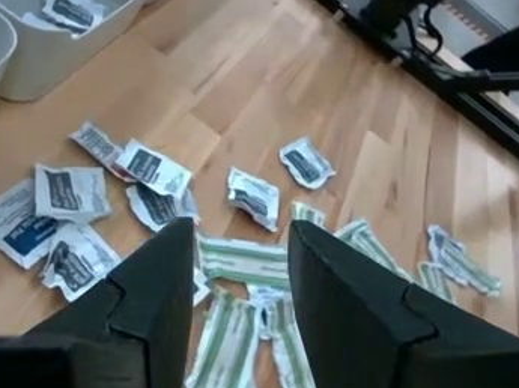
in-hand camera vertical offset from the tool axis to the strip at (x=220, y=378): 175 millimeters down
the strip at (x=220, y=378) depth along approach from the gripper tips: 145 millimeters
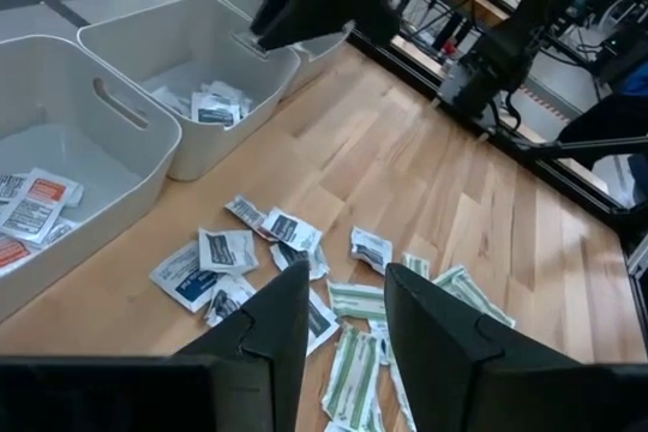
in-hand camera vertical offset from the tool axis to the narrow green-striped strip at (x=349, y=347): 160 millimeters down
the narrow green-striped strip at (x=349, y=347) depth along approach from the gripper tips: 178 millimeters
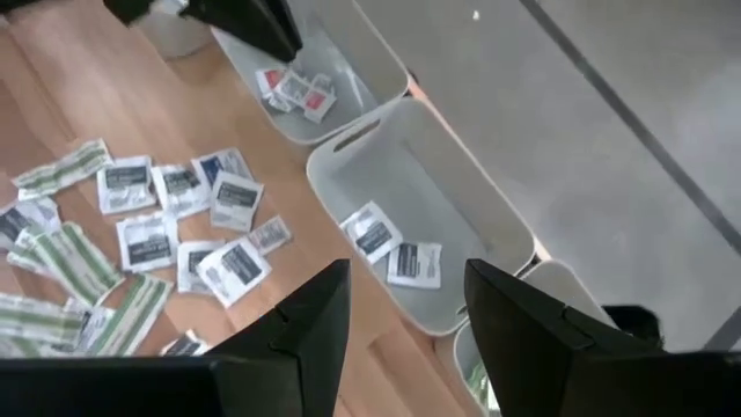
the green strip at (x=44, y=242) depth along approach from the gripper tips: 213 millimeters
